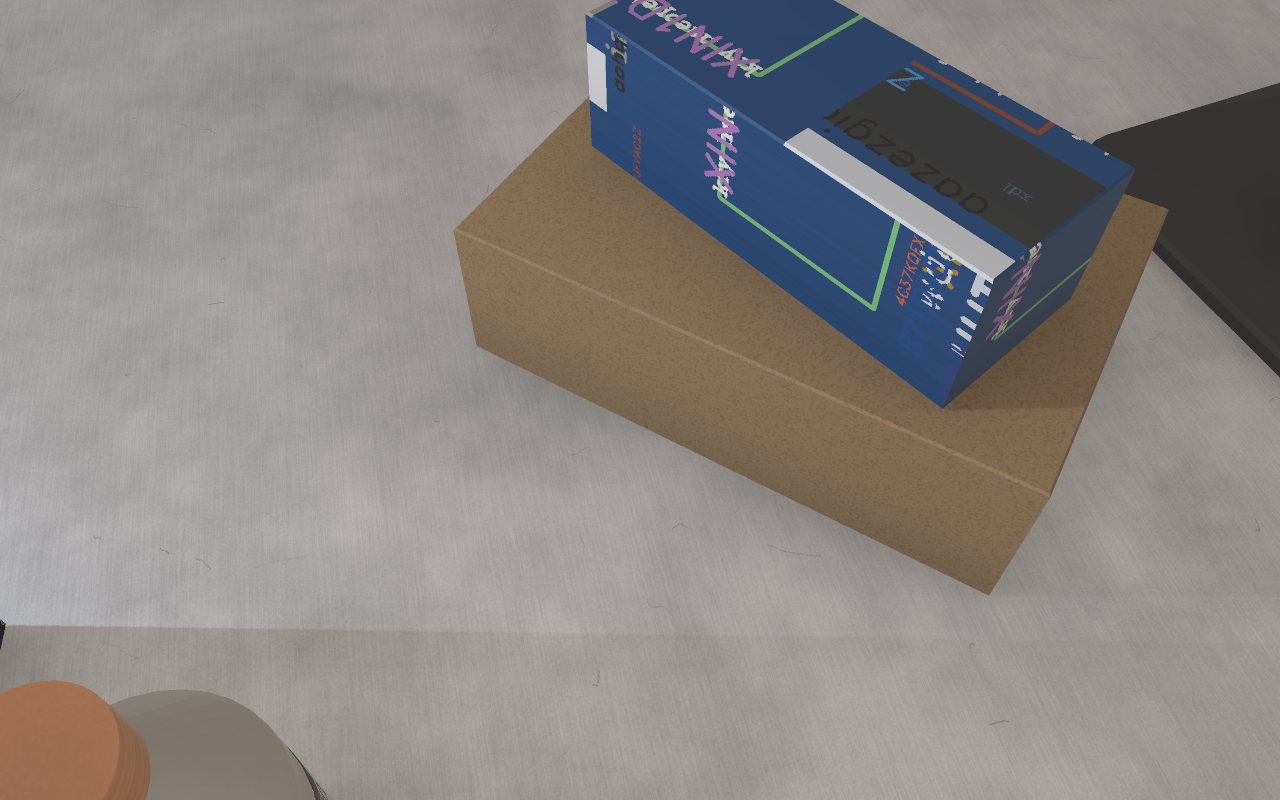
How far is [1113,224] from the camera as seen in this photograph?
0.36 metres

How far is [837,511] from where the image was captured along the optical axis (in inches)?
14.03

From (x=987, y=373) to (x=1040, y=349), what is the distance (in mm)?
21

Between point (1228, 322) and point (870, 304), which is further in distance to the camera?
point (1228, 322)

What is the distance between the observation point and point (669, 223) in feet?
1.18

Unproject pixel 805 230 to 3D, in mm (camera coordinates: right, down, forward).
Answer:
(51, -53, 313)

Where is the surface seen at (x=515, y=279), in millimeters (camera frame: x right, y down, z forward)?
(-44, -43, 360)

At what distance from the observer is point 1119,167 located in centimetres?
29.2

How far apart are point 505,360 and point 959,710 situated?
0.693 ft

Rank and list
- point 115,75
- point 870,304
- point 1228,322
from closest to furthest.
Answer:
point 870,304 → point 1228,322 → point 115,75

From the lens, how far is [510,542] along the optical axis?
35.7cm

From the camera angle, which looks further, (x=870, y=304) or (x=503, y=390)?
(x=503, y=390)

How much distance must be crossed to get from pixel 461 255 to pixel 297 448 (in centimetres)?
9.7

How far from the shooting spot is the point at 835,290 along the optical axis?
1.044 feet

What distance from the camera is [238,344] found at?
16.20 inches

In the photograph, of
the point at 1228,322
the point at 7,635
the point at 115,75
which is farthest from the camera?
the point at 115,75

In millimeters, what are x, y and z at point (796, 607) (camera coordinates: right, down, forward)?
(53, 70, 342)

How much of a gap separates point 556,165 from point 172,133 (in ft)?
0.76

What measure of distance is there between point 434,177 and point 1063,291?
0.932 ft

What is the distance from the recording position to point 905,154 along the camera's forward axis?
0.969ft

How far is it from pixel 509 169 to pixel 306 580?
0.22m

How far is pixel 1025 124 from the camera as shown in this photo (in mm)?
304

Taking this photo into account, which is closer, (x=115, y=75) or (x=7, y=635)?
(x=7, y=635)
